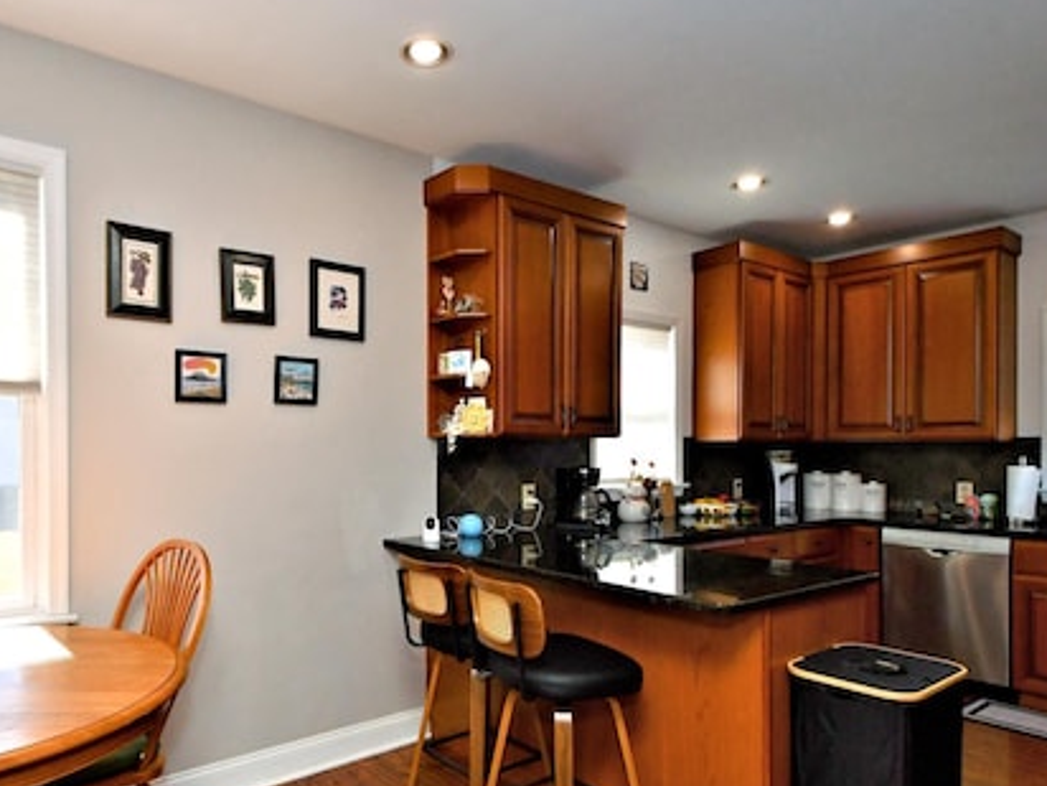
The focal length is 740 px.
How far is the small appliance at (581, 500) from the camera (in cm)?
386.5
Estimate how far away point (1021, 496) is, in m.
3.936
